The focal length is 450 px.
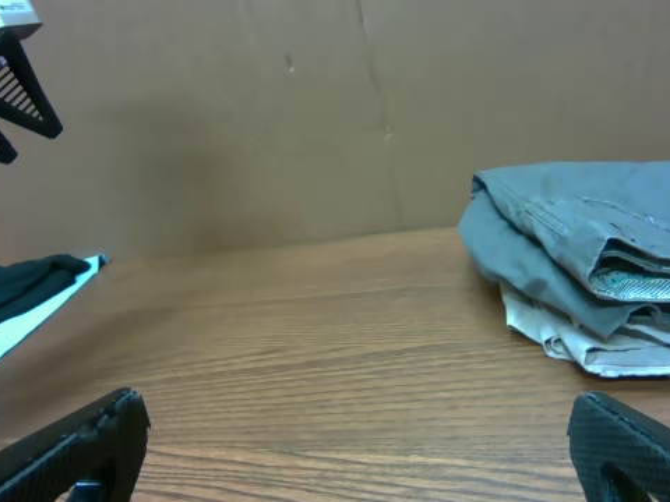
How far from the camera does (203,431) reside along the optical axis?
37.6cm

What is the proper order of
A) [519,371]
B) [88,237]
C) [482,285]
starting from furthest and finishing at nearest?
[88,237]
[482,285]
[519,371]

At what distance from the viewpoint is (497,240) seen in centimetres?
39.6

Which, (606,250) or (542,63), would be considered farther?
(542,63)

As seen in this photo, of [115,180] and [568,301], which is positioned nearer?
[568,301]

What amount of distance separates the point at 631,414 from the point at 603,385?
291 mm

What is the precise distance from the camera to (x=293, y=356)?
1.441ft

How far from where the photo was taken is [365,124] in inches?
23.28

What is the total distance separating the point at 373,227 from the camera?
2.163 ft

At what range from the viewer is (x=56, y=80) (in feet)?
2.144

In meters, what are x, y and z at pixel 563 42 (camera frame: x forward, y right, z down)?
(0.496, 0.260, -0.237)

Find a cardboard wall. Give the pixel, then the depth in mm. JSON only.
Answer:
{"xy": [335, 112], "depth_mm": 591}

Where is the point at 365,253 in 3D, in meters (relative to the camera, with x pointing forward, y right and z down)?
(0.611, 0.042, 0.003)

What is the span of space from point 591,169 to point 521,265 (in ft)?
0.543

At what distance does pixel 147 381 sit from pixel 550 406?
1.213ft

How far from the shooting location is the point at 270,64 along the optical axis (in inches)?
22.74

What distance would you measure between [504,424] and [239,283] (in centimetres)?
39.9

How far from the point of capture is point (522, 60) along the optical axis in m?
0.514
